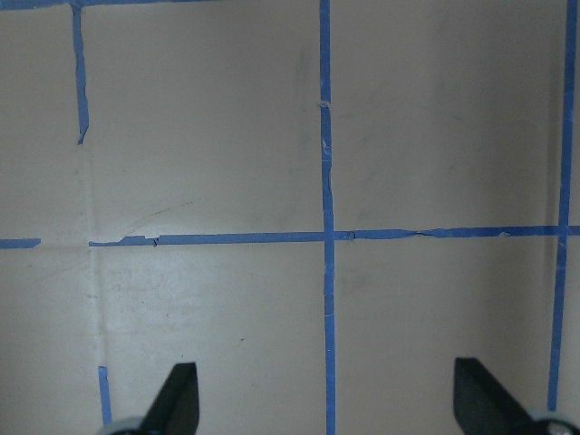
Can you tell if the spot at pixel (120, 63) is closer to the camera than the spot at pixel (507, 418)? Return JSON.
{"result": false}
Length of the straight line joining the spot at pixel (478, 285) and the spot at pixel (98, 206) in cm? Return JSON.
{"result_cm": 40.2}
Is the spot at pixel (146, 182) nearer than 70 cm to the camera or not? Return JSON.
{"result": true}
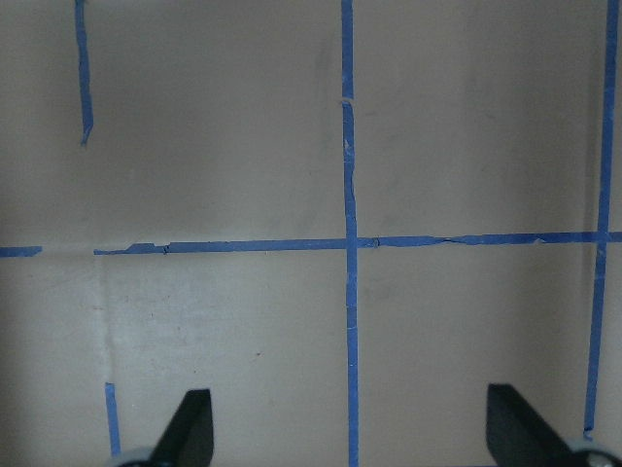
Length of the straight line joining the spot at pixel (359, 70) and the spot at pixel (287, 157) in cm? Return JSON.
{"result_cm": 10.2}
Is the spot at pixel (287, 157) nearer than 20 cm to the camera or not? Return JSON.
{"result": false}
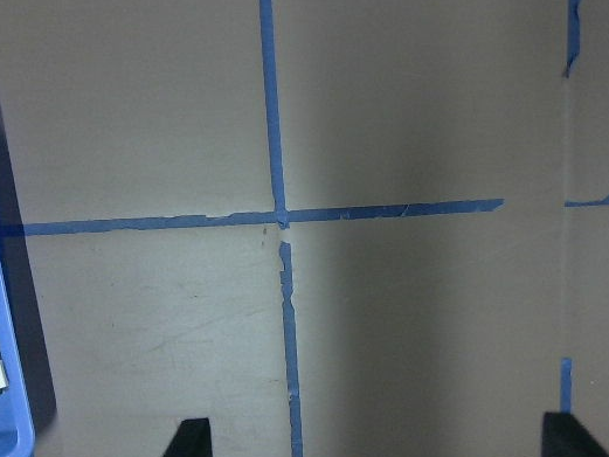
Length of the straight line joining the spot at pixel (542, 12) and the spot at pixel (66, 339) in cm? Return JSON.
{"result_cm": 48.1}
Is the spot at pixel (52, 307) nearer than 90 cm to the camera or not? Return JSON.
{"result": true}
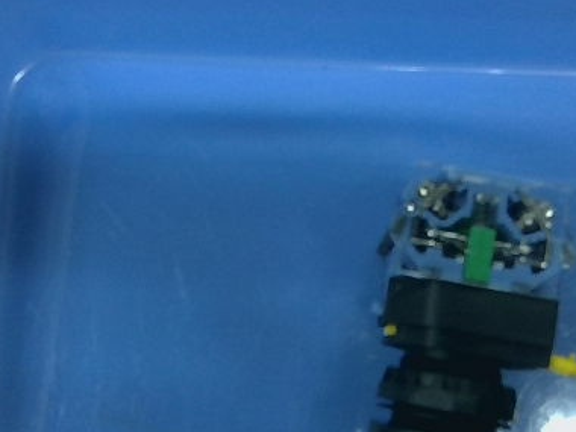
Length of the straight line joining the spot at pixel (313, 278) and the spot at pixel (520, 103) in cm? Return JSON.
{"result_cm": 6.6}
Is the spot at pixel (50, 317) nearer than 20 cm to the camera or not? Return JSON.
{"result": true}
